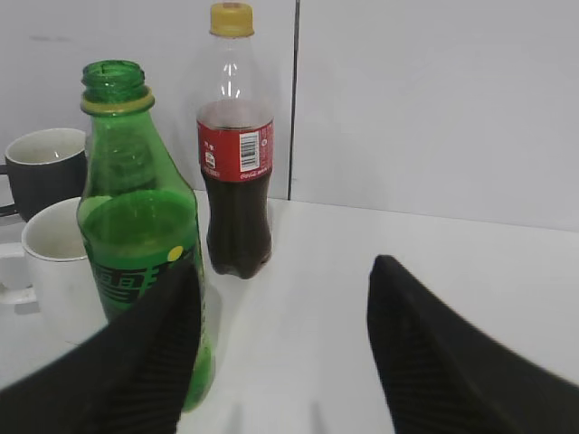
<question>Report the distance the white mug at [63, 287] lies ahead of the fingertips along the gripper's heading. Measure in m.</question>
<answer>Roughly 0.183 metres</answer>
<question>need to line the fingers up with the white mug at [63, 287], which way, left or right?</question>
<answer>Left</answer>
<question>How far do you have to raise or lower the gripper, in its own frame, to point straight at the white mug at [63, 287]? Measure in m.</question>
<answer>Down: 0.124 metres</answer>
